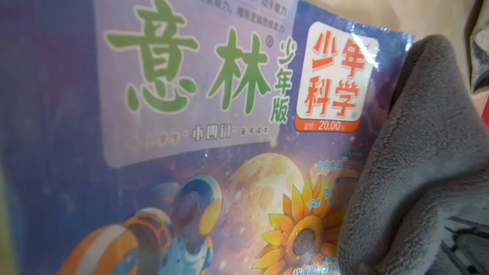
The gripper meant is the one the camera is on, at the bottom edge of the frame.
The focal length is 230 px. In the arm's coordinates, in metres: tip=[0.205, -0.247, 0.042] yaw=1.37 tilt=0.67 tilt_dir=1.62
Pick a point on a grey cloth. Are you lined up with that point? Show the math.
Grey cloth: at (418, 172)
Going straight down, the gripper lands at: (225, 249)
Offset right in the image ≈ 0.091 m
Offset up in the image ≈ 0.027 m
Image right, in the arm's axes = (cos(yaw), sin(yaw)) = (cos(1.37), sin(1.37)) = (0.199, 0.980)
Image up, in the arm's axes = (-sin(yaw), cos(yaw)) = (-0.980, 0.199)
Move = offset right * image right + offset up * image up = 0.091 * (0.199, 0.980) + 0.027 * (-0.980, 0.199) = (-0.008, 0.095) m
New position = tip + move = (0.205, -0.247) + (-0.008, 0.095) = (0.197, -0.152) m
Distance to move = sqrt((-0.008)^2 + 0.095^2) = 0.095 m
Lined up (within 0.02 m)? 0.095 >= 0.02, so no
